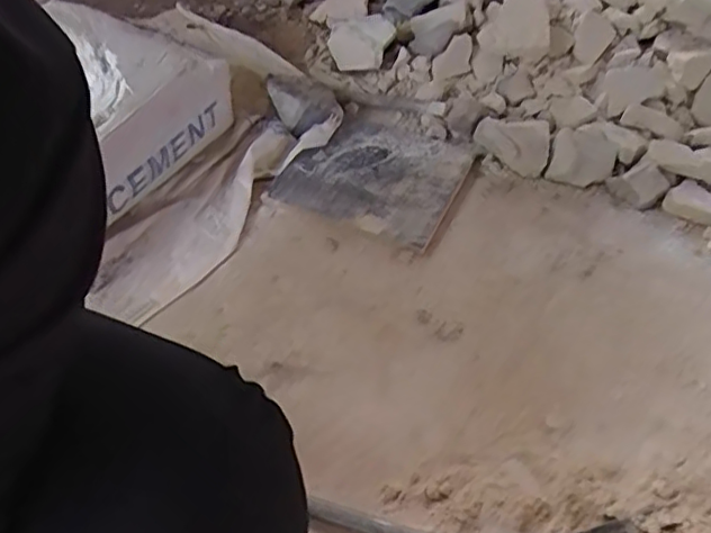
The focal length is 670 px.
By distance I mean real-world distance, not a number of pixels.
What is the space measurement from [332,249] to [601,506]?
45.2cm

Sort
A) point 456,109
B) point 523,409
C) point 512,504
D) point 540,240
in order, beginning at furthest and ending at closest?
point 456,109
point 540,240
point 523,409
point 512,504

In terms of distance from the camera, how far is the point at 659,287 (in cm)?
92.3

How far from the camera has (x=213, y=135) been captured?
1070mm

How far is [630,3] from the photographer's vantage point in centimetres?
116.7

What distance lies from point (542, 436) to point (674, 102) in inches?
26.65

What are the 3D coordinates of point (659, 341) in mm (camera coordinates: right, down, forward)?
(388, 95, 859)

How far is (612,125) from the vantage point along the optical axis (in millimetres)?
1085

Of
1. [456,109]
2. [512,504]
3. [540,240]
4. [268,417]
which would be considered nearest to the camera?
[268,417]

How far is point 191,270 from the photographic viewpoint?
87.5cm

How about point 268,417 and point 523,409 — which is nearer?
point 268,417

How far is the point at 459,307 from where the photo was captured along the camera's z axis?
850 millimetres

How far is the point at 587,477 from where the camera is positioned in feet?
2.333

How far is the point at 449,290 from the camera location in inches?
34.42

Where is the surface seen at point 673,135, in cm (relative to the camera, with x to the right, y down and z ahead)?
(50.3, -20.7, 106.6)

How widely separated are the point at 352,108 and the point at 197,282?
402mm

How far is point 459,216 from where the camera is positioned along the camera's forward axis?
3.283 feet

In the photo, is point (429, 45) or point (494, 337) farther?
point (429, 45)

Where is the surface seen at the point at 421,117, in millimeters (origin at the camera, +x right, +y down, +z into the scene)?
(105, -238, 1074)

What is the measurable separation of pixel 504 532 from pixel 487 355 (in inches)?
9.83

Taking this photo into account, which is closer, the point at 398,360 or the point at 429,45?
the point at 398,360

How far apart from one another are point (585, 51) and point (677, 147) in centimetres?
26.1

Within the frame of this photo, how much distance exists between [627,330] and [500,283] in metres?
0.171
